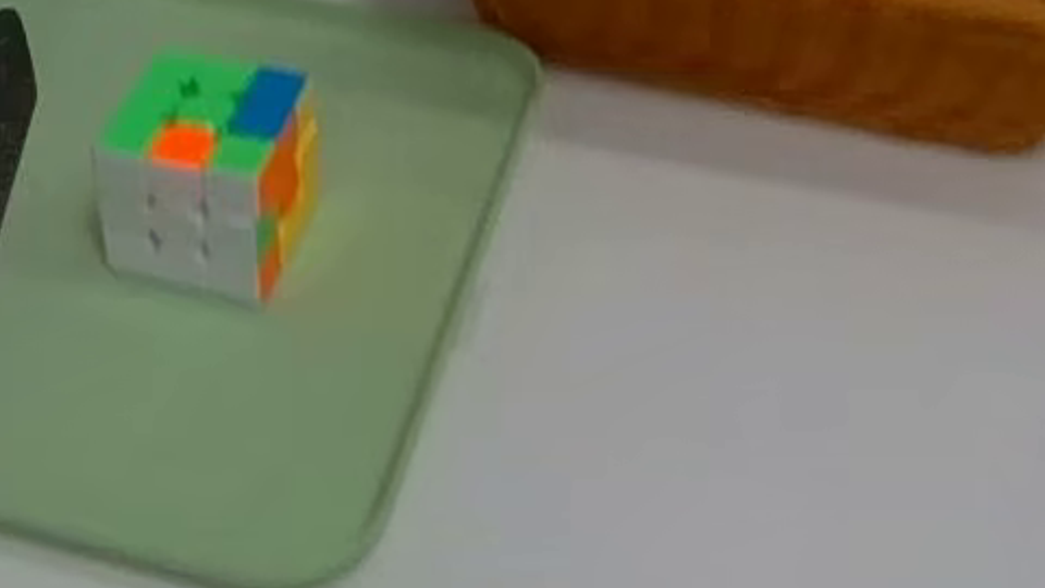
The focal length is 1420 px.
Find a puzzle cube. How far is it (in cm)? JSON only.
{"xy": [203, 157], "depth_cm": 43.4}
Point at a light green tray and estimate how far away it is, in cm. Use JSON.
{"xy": [183, 425], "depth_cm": 42.5}
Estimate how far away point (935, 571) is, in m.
0.40
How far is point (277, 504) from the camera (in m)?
0.41
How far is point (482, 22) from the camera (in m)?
0.59
